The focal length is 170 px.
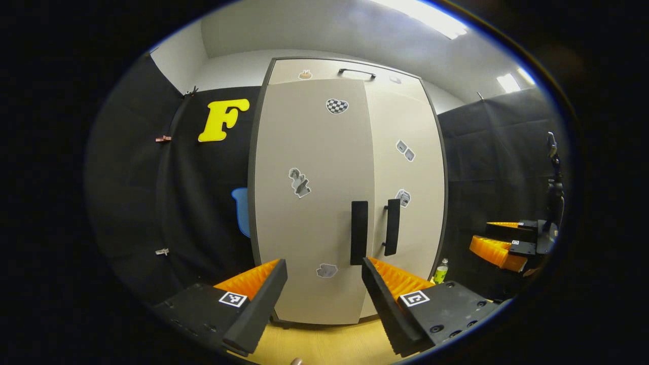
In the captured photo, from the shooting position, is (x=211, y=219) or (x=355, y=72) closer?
(x=355, y=72)

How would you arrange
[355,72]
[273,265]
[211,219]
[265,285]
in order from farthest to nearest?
[211,219] → [355,72] → [273,265] → [265,285]

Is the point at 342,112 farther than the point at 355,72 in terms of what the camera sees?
No

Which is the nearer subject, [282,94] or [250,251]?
[282,94]

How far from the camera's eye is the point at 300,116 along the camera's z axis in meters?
0.314

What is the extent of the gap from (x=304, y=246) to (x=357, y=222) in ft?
0.393

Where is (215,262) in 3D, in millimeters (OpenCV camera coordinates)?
(-628, 504, 681)

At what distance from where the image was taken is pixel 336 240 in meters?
0.305

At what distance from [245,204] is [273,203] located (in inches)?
22.39

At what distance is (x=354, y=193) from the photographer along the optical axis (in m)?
0.307

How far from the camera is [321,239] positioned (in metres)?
0.305

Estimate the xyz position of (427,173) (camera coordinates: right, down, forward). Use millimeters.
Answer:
(297, -41, 396)

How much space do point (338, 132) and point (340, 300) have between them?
1.456ft

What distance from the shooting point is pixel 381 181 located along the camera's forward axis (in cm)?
37.5

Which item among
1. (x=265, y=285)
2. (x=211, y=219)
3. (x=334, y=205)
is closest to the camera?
(x=265, y=285)

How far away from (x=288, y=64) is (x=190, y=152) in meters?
0.730

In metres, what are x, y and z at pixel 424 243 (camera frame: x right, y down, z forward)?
(0.299, 0.197, 0.389)

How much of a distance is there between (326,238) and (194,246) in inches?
33.80

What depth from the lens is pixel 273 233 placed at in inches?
12.06

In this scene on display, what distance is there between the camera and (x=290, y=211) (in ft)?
1.009

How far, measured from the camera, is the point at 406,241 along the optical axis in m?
0.381

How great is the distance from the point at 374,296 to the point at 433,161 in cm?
45.9

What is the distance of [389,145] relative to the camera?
38.4cm
